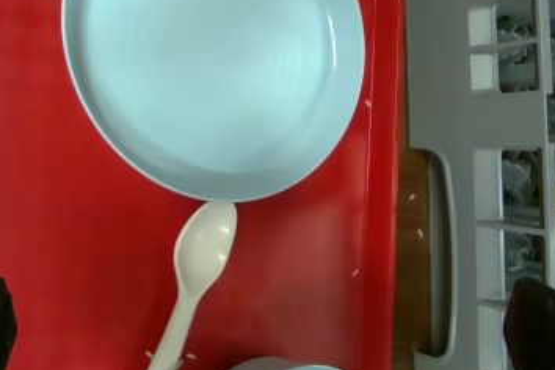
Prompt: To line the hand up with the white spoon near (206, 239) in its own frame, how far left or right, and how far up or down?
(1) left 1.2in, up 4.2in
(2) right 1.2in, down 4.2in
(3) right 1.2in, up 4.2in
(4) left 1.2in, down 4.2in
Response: 4

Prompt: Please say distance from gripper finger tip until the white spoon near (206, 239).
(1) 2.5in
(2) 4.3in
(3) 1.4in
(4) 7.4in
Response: 4

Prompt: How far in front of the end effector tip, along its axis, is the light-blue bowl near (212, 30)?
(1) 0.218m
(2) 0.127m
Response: 1

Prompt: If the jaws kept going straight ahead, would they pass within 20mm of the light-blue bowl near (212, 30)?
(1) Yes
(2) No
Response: 2

